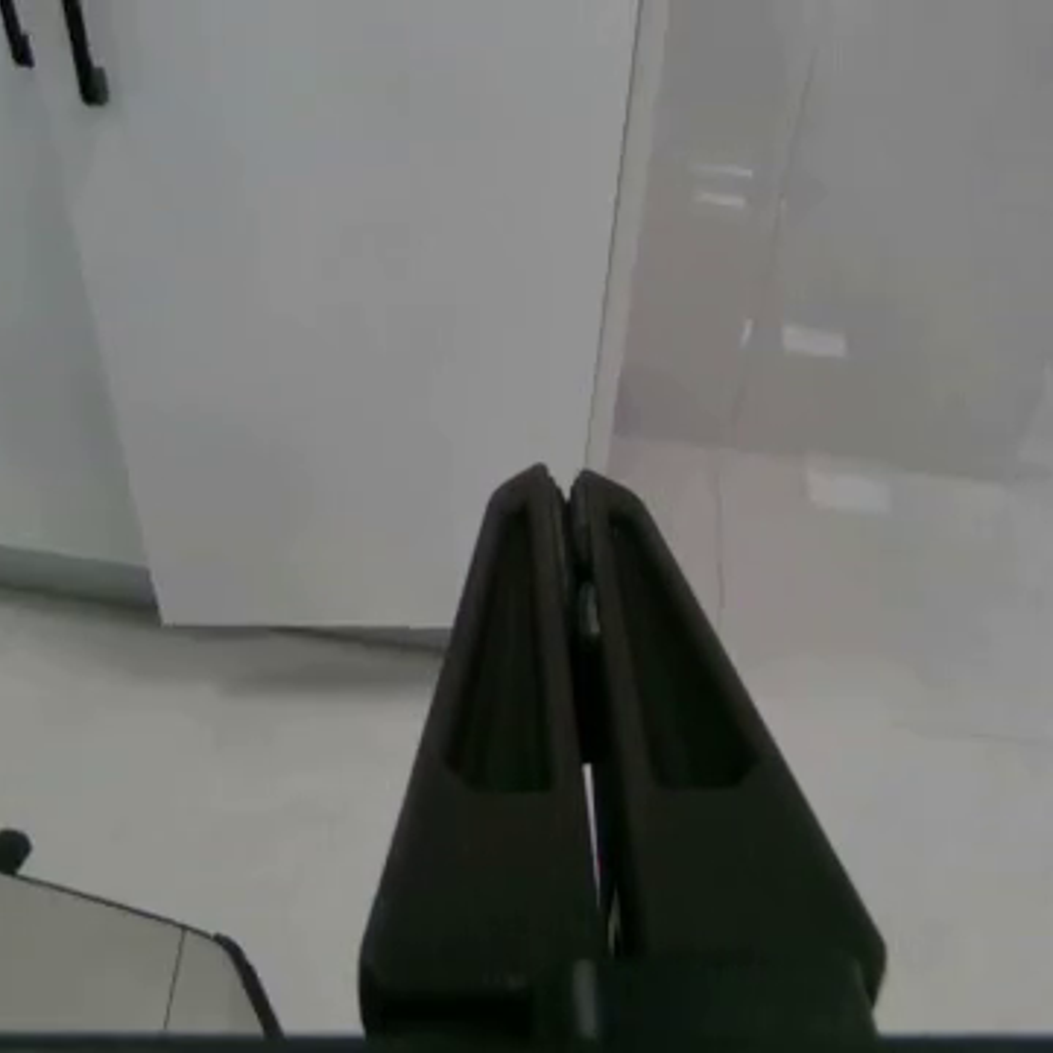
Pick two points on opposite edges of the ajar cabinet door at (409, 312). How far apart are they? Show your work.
Physical span: about 42.8 cm
Endpoints: (93, 308), (596, 315)
Span in the image = sqrt((596 - 93)^2 + (315 - 308)^2) = 503 px
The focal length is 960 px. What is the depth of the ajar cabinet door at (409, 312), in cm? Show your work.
Depth = focal length * physical span / span in the image = 960 * 42.8 / 503 = 81.7 cm
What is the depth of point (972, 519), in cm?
123.3
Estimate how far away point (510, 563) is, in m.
0.107
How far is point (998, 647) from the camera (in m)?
1.063
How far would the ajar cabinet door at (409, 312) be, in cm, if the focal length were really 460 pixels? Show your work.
Depth = focal length * physical span / span in the image = 460 * 42.8 / 503 = 39.1 cm
